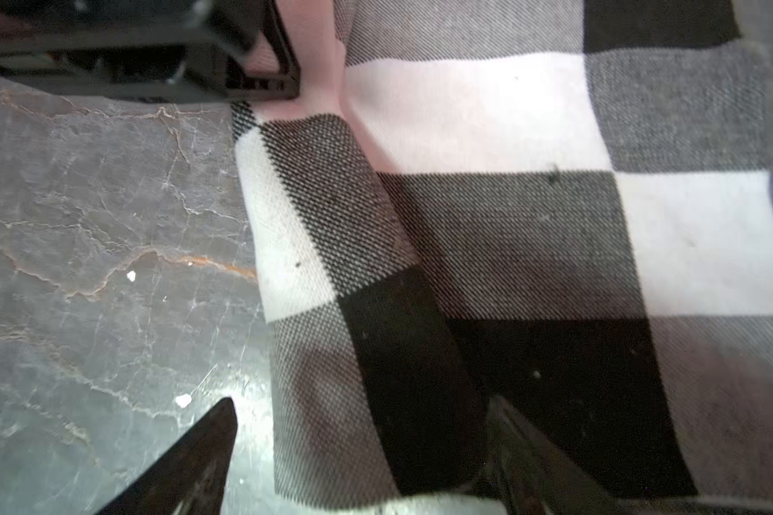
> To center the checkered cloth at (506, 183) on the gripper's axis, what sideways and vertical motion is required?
Right 81 mm, up 49 mm
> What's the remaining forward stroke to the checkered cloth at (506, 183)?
98 mm
